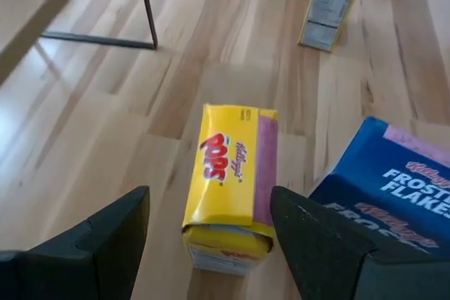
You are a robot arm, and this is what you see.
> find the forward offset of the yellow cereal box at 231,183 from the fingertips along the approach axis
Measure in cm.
1.0 cm.
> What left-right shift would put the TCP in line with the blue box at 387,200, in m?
Right: 0.075 m.
